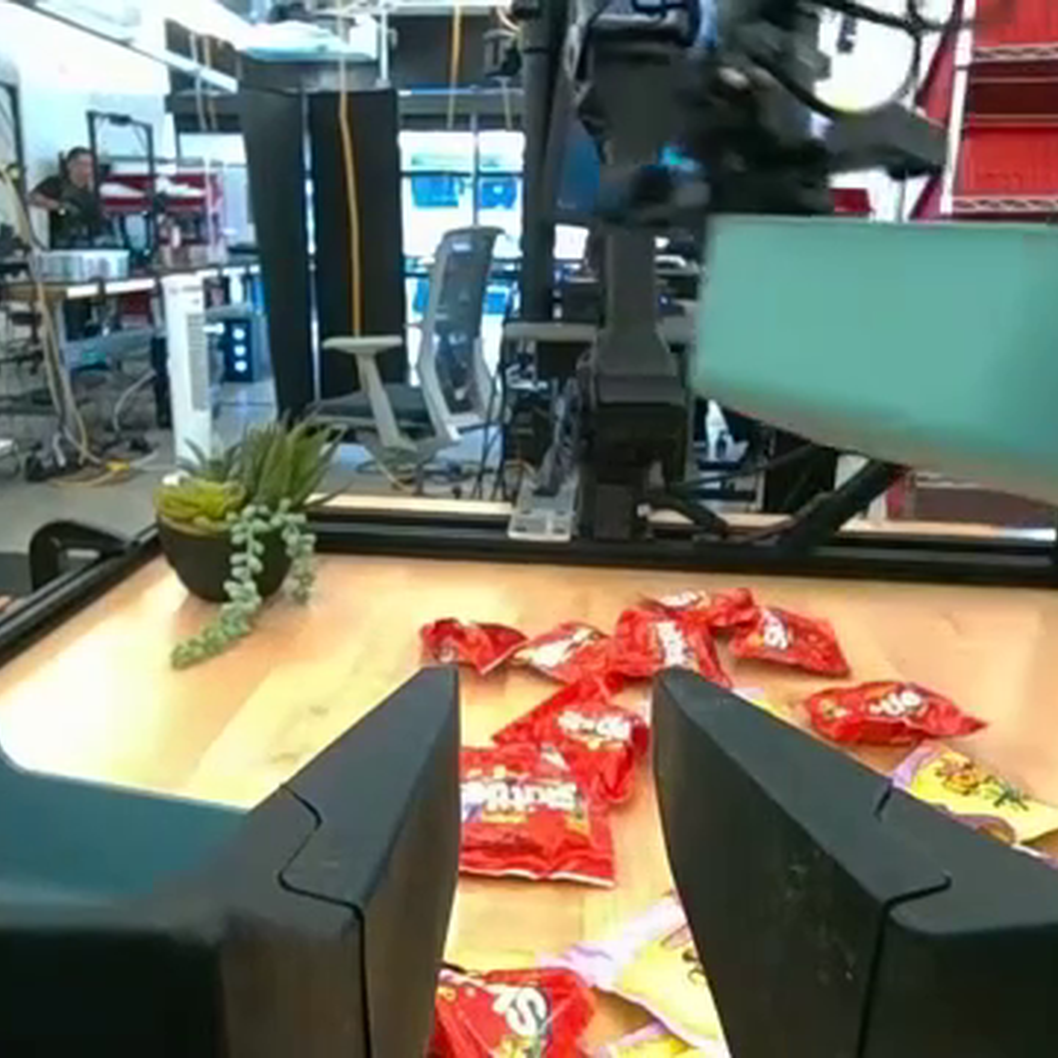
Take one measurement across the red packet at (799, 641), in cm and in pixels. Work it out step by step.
Real size ≈ 6.2 cm
Endpoints: (741, 629), (841, 651)
Size in pixels = √((841 - 741)² + (651 - 629)²) = 102 px
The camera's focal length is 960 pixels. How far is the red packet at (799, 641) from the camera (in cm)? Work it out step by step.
Depth = focal length · real size / size in pixels = 960 · 6.2 / 102 = 58.4 cm
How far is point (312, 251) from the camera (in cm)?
339.6
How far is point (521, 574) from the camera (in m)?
0.737
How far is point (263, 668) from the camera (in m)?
0.572
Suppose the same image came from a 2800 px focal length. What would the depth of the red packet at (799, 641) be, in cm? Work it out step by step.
Depth = focal length · real size / size in pixels = 2800 · 6.2 / 102 = 170.2 cm
